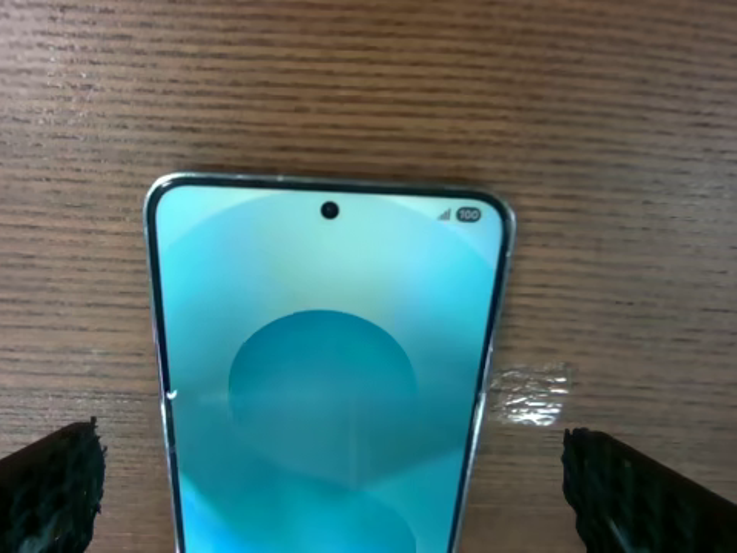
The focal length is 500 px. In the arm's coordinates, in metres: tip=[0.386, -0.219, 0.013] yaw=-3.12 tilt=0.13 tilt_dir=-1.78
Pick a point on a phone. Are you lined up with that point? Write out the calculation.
Phone: at (330, 278)
Going straight down, the gripper lands at: (337, 408)
Error right in the image ≈ -0.001 m
Error up in the image ≈ 0.030 m
Image right, in the arm's axes = (cos(yaw), sin(yaw)) = (cos(-3.12), sin(-3.12)) = (-1.000, -0.022)
Image up, in the arm's axes = (-sin(yaw), cos(yaw)) = (0.022, -1.000)
Move = error right · image right + error up · image up = -0.001 · (-1.000, -0.022) + 0.030 · (0.022, -1.000) = (0.002, -0.030) m
New position = tip + move = (0.386, -0.219) + (0.002, -0.030) = (0.388, -0.249) m
Length of the move = √(0.002² + (-0.030)²) = 0.030 m
Lined up (within 0.02 m)? 0.030 ≥ 0.02, so no
